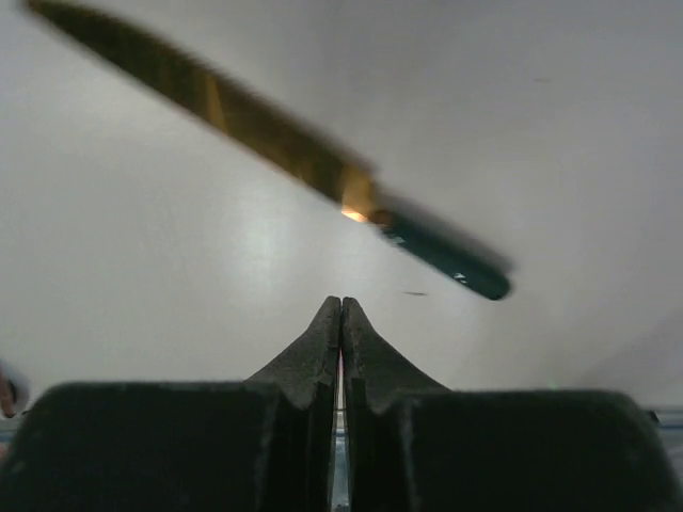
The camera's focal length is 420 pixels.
### how far between the point at <99, 140> and the point at <651, 288>
(Unit: centimetres) Just the number.
25.7

### I want to know how far the point at <581, 173> is from the camera. (Unit: centimetres) Just the number.
14.8

### Please tell me the depth of the point at <651, 76> as seen from the camera. (Unit: centimetres) Just the number.
11.9

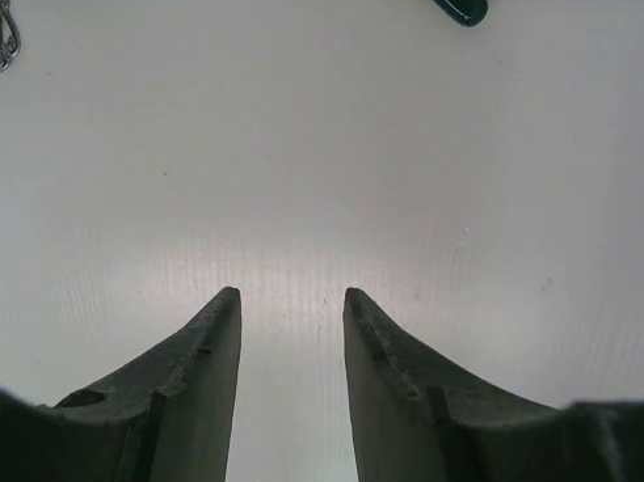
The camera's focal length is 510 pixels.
### how far between the point at <268, 338> and the point at <329, 98>
(Unit: centimetres) Just the number.
14.5

### I want to know how far the point at <268, 338> is from the camera. (Unit: centimetres) Just the number.
30.7

### Please tell me the depth of the point at <569, 129> as seen from the camera. (Unit: centimetres) Just the number.
23.1

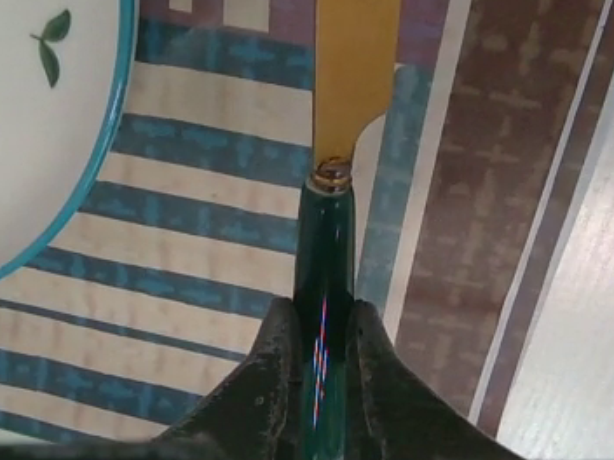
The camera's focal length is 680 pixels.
### how far between the point at <506, 138> and the point at <374, 140>
(Unit: centimetres) Just the number.
3.2

### I want to know how far the point at <506, 138> is from the camera. (Unit: centimetres) Just the number.
16.0

### Please tell me the depth of the point at <178, 77> as seen from the camera. (Unit: centimetres) Just the number.
16.9

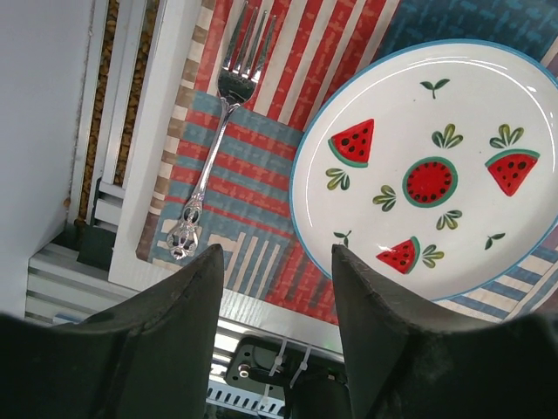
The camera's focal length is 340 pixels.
### how far between the point at <357, 100> and the point at <237, 74>
(Unit: centimetres) Just the number.
8.4

### I want to know how far the point at <341, 23> is from the camera. (Unit: centimetres) Just the number.
22.0

### Please tell me the depth of the point at <391, 65> as seen from the camera. (Unit: centimetres) Just the number.
21.3

